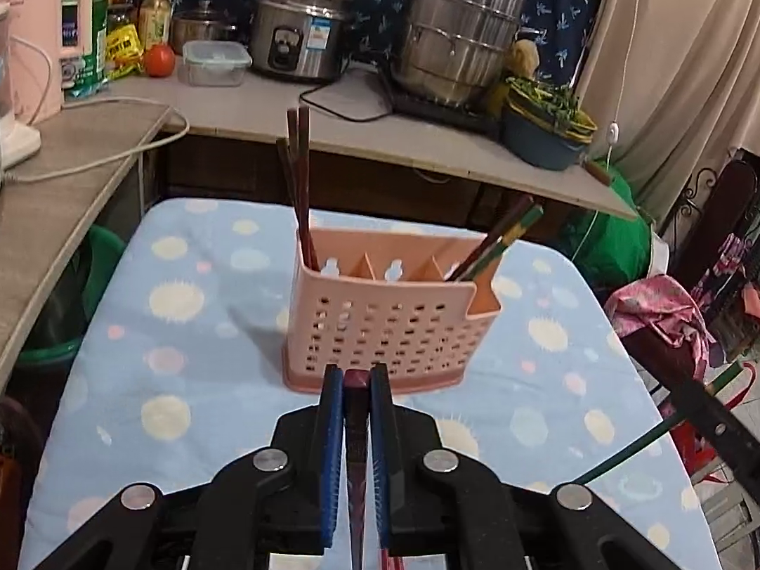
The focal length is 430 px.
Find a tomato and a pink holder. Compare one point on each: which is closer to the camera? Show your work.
Tomato: at (157, 59), depth ≈ 82.4 cm
Pink holder: at (423, 326), depth ≈ 35.5 cm
Depths: 35.5 < 82.4
Answer: pink holder
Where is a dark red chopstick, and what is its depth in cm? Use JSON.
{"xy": [399, 567], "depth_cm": 27.6}
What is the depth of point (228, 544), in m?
0.054
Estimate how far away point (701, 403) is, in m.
0.157
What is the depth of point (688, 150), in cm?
113.5
